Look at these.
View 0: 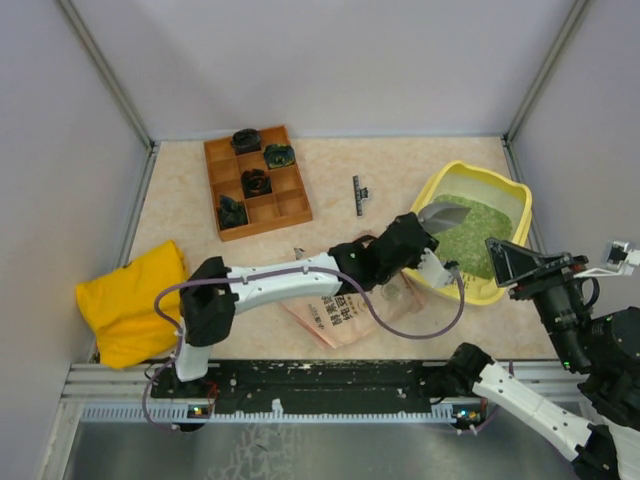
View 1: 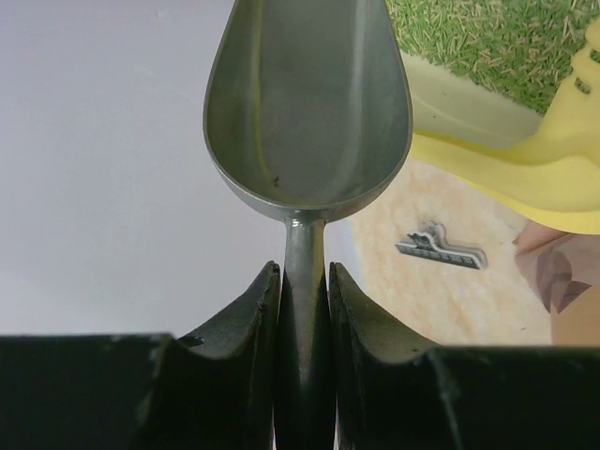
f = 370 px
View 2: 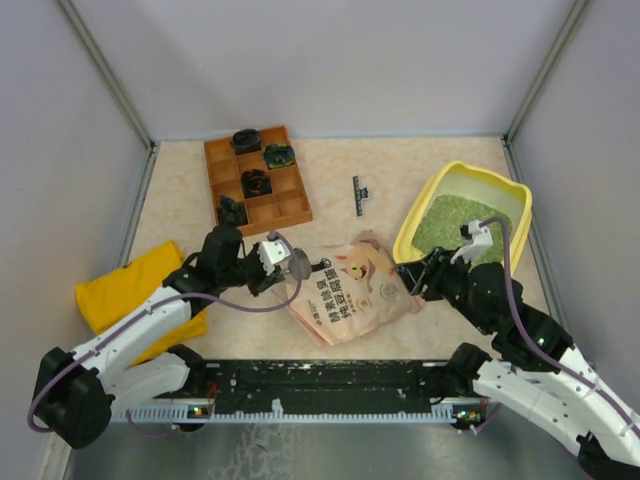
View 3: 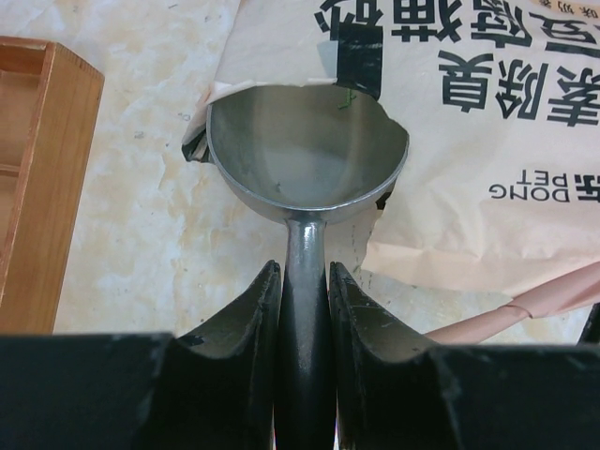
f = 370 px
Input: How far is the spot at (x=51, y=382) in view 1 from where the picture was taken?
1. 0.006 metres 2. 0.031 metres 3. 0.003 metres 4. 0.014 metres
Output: 2.
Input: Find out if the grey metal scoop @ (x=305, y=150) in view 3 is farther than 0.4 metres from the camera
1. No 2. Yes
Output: 1.
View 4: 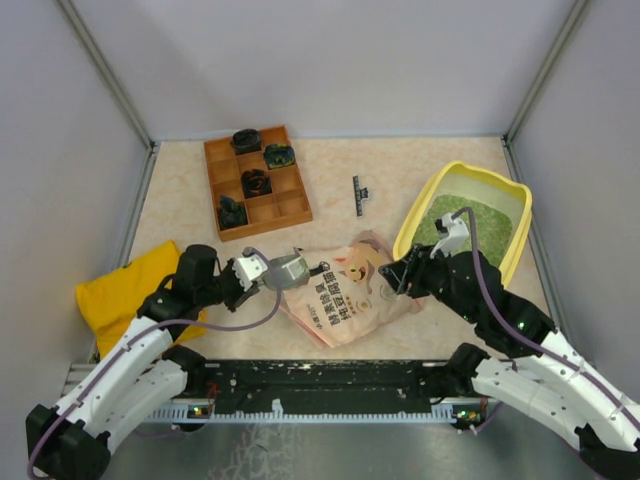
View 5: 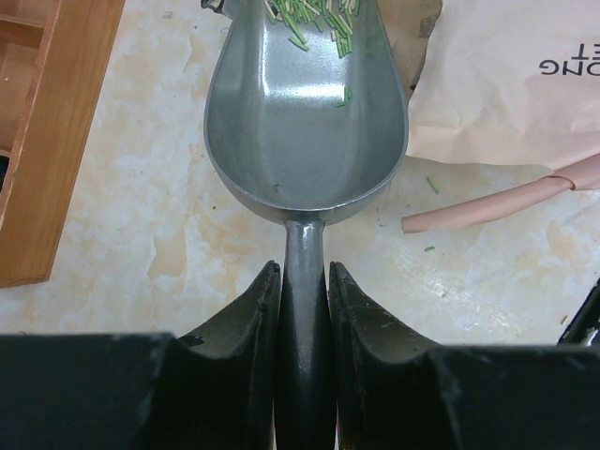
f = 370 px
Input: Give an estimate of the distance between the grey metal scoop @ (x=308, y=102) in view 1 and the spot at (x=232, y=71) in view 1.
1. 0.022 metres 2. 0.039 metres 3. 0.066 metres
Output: 2.
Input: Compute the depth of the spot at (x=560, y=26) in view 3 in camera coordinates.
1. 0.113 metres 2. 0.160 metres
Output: 2.
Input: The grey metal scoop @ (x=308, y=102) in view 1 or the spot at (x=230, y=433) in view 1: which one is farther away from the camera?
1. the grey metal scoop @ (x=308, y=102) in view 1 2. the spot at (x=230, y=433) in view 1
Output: 1.
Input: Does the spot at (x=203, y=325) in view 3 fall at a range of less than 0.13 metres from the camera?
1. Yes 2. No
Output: 1.
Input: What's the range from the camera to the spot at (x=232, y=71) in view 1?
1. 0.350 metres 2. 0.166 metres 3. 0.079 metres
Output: 2.
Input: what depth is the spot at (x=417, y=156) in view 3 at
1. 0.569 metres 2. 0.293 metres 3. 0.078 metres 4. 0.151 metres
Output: 4.
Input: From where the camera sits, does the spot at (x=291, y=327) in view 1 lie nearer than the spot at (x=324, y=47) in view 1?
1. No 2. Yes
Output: 2.
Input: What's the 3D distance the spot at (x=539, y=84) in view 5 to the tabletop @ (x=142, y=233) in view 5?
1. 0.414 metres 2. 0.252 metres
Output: 2.
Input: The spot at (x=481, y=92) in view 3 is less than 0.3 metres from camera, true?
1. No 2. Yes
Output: 2.
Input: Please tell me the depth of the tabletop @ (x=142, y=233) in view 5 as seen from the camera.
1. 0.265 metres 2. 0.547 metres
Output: 1.
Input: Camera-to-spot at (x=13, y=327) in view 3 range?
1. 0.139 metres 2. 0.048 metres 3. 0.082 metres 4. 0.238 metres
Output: 4.
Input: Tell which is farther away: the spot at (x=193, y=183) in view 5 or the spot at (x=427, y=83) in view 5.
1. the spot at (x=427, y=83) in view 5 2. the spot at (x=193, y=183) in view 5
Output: 2.
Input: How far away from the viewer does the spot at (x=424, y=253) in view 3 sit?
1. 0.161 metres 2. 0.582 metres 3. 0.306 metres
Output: 1.
